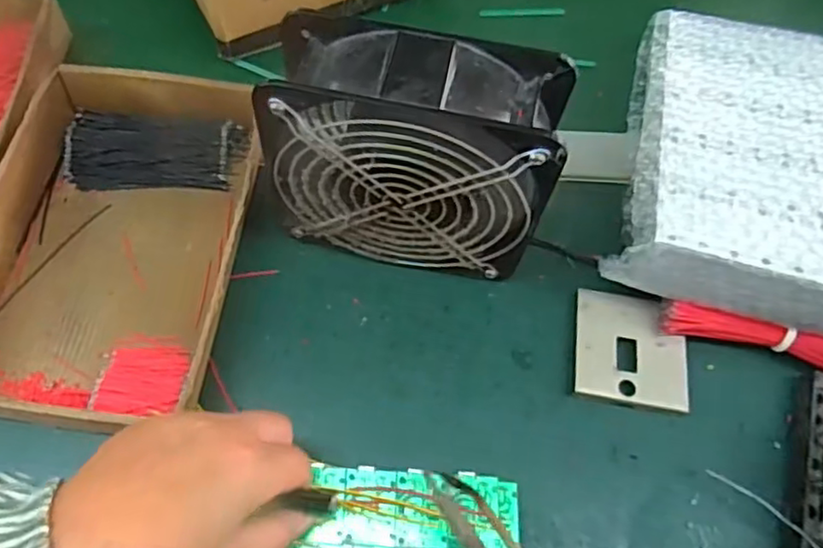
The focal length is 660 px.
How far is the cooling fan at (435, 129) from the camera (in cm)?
36.8
